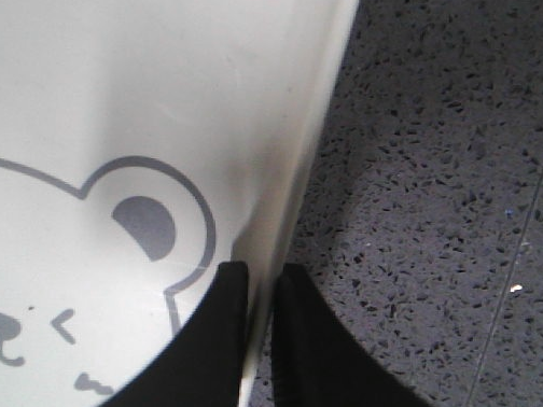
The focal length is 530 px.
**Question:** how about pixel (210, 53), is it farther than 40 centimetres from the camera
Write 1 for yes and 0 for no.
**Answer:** 0

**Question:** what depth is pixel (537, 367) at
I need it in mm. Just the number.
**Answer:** 185

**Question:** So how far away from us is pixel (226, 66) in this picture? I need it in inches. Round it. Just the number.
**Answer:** 6

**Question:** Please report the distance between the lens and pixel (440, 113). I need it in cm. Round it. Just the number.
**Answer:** 18

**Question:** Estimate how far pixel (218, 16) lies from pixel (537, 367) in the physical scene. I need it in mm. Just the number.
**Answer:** 154

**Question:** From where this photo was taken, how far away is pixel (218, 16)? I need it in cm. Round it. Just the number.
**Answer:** 12

